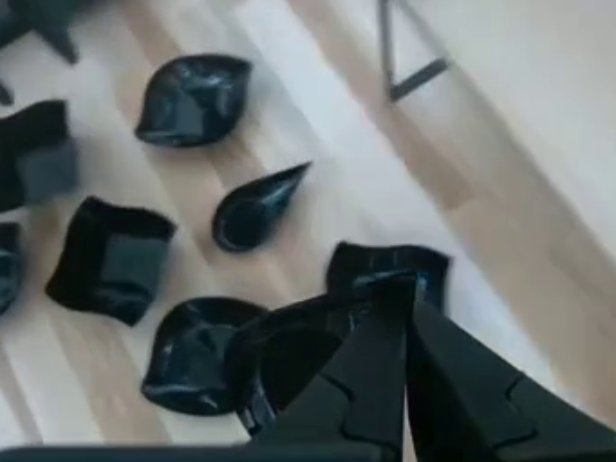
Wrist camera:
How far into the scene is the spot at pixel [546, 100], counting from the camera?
304 millimeters
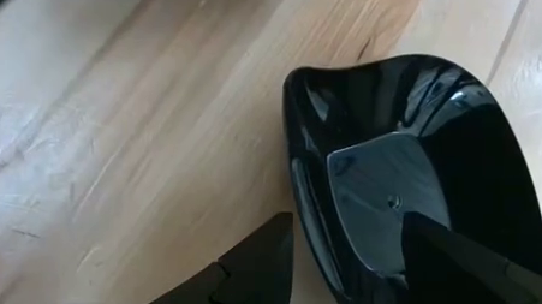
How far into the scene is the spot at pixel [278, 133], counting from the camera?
128 millimeters
